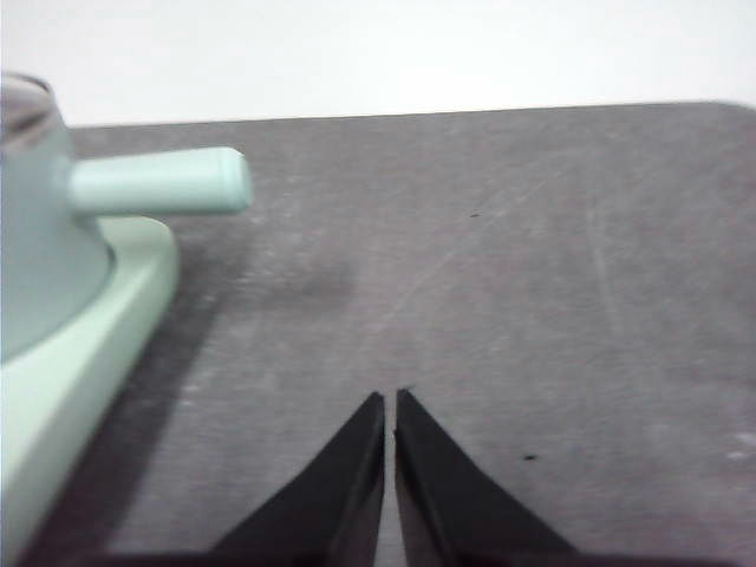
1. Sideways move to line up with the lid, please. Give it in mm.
161 left
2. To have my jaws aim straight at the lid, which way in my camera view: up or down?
up
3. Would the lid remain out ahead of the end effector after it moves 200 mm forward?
no
